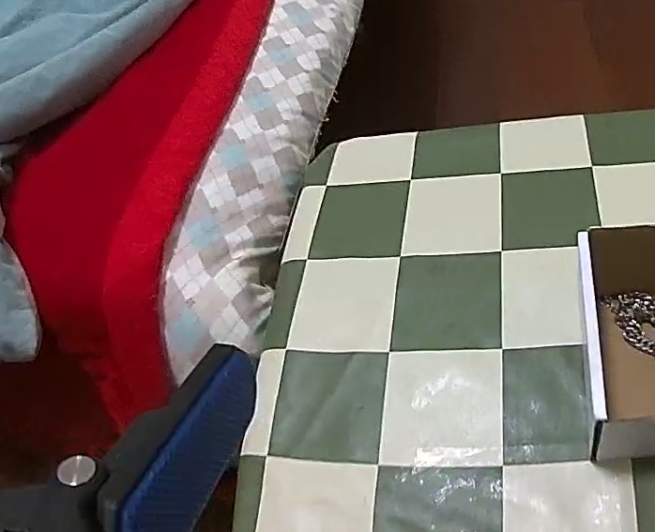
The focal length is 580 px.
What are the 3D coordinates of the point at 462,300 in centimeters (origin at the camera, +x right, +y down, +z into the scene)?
(9.2, 2.5, 39.0)

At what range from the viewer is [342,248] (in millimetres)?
454

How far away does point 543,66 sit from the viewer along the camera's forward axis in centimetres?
119.4

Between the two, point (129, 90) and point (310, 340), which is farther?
point (129, 90)

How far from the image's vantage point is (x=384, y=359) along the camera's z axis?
15.14 inches

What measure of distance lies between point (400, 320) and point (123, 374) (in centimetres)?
24.8

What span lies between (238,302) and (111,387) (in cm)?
15.7

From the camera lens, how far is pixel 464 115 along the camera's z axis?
1.168 meters

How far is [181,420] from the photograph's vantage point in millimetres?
95

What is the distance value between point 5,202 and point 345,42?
0.471m

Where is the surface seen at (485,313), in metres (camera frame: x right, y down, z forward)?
(0.105, 0.033, 0.379)

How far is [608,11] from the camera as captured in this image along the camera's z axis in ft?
4.107

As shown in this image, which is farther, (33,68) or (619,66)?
(619,66)

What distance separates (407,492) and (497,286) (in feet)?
0.510

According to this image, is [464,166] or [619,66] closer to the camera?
[464,166]

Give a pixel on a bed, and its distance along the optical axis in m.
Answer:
(16, 69), 0.558 m

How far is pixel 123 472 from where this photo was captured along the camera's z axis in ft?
0.269

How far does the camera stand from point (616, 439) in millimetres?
261
